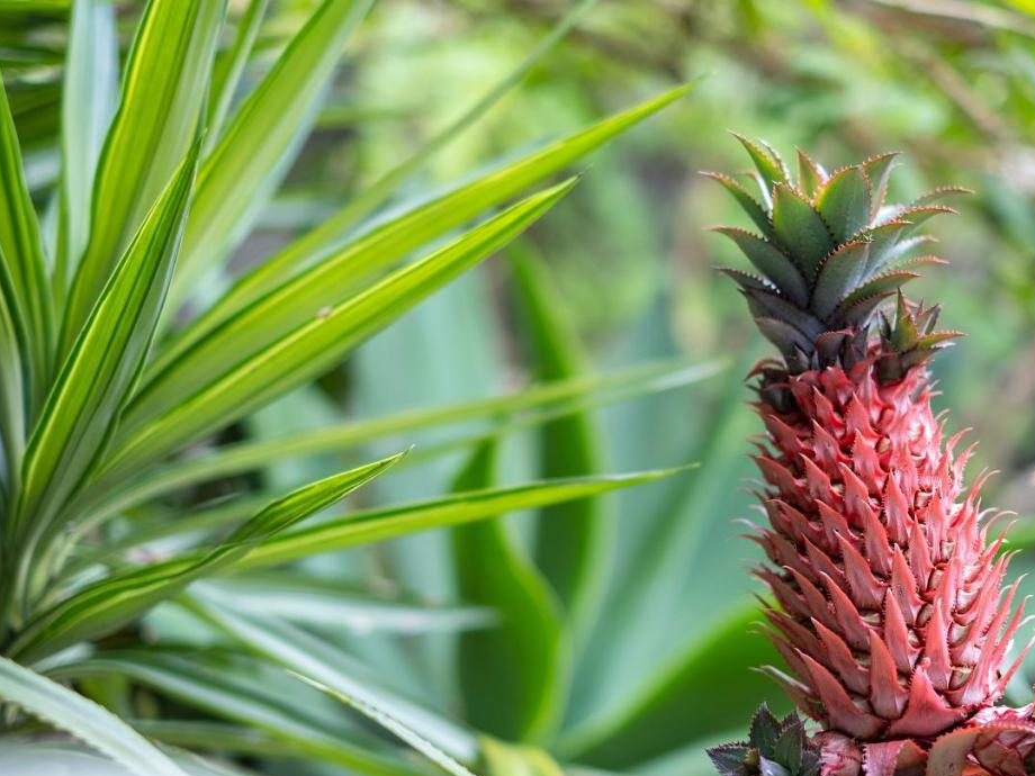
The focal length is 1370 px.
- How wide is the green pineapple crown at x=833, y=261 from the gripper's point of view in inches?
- roughly 3.6 in
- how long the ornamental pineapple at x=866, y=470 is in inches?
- roughly 7.2 in
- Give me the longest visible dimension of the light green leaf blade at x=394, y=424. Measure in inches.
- roughly 12.0 in
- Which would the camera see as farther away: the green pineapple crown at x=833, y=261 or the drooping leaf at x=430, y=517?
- the drooping leaf
